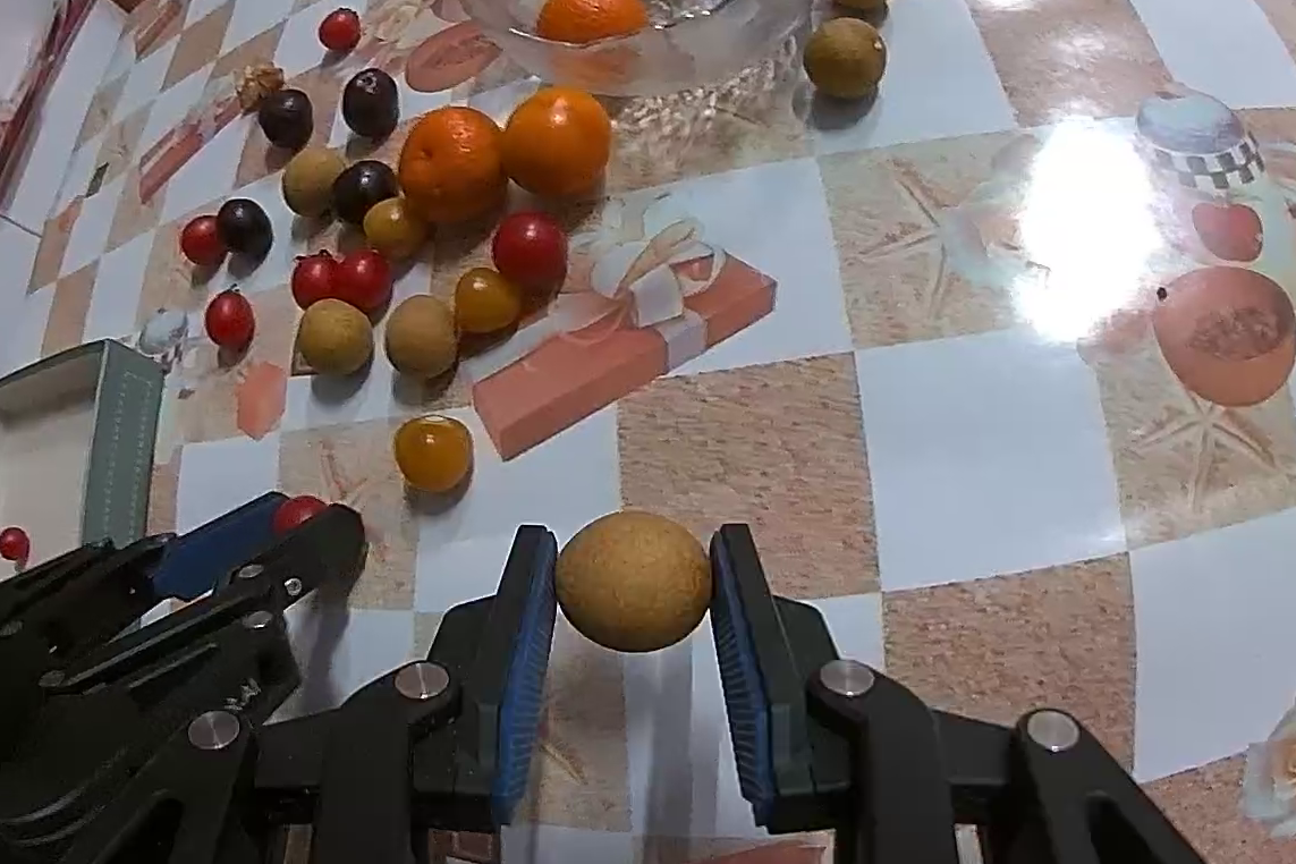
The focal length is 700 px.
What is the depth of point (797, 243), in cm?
19.2
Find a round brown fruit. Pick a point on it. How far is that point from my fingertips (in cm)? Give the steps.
Where the fingertips would meet: pixel (635, 565), depth ≈ 12.9 cm
Round brown fruit: pixel (634, 564), depth ≈ 10.9 cm
Forward = object depth - fingertip depth = 10.9 - 12.9 = -2.0 cm
Right of the fingertips ≈ 0.0 cm
Down from the fingertips ≈ -0.6 cm
Distance = √(forward² + right² + down²) = √((-2.0)² + 0.0² + (-0.6)²) = 2.1 cm
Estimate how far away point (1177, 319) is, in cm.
14.8
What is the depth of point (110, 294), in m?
0.31
